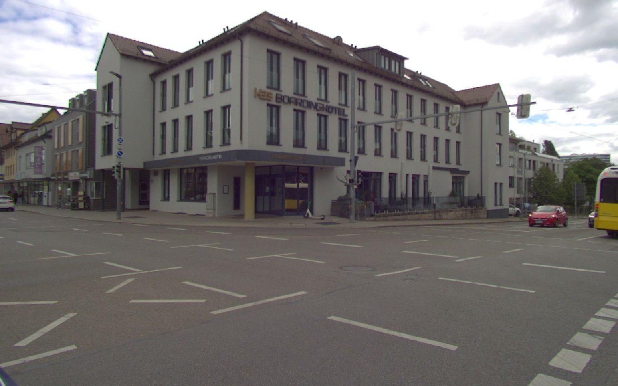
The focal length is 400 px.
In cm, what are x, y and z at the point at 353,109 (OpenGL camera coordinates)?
(261, 477, -2342)

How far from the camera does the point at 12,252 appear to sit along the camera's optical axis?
1095 centimetres

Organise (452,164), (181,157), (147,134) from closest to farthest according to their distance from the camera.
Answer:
(181,157) < (147,134) < (452,164)

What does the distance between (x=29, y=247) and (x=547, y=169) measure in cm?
6352

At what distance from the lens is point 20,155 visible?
5607 centimetres

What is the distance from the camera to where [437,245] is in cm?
1368

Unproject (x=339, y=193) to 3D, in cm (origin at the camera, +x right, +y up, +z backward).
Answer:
(215, -5, -2772)

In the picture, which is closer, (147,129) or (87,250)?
(87,250)

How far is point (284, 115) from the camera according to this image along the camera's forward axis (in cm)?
2421

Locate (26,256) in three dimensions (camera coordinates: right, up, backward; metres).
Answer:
(-7.17, -1.57, -10.27)

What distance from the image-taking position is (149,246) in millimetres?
12558

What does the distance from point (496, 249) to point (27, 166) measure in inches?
2373

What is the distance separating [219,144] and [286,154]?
4195mm

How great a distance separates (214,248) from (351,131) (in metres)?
13.8

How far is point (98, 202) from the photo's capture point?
40.1 m

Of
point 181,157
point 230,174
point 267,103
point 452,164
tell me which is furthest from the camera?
point 452,164

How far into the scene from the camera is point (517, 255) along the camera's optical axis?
1106 cm

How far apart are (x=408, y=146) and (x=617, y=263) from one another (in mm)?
25450

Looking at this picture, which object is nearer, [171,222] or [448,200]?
[171,222]

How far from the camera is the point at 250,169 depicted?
22.8 meters

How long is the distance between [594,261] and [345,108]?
20.5 m

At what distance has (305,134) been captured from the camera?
25.6 meters

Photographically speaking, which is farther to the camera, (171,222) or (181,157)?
(181,157)
